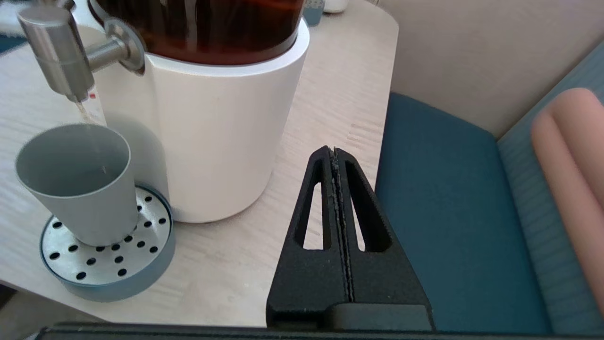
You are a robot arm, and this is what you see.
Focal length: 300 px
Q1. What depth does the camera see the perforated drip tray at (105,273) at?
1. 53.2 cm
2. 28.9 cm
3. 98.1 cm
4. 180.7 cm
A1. 2. 28.9 cm

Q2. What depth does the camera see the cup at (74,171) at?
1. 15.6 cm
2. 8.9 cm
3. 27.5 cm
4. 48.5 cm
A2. 3. 27.5 cm

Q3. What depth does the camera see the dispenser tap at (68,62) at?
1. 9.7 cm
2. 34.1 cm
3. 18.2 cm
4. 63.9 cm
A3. 3. 18.2 cm

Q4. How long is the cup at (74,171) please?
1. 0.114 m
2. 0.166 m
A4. 1. 0.114 m

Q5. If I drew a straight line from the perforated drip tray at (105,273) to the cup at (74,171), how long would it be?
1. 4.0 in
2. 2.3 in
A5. 1. 4.0 in

